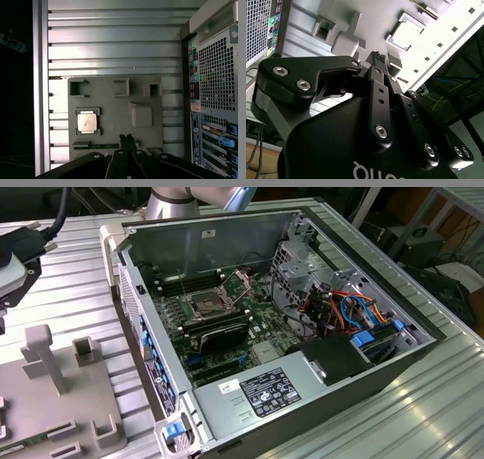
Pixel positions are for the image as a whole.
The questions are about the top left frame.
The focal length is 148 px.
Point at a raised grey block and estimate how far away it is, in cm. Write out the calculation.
Pixel: (142, 115)
Opposite edges: (142, 105), (142, 127)
Apparent size = 127 - 105 = 22 px
Actual size: about 2.9 cm
Depth = focal length * actual size / apparent size = 148 * 2.9 / 22 = 19.5 cm
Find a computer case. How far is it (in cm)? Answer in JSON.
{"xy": [217, 74], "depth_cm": 24.0}
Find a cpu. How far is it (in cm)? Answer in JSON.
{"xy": [87, 122], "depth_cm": 32.6}
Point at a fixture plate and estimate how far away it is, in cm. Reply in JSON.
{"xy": [111, 100], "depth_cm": 34.1}
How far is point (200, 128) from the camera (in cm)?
33.1
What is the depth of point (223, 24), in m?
0.23
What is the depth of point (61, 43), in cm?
35.2
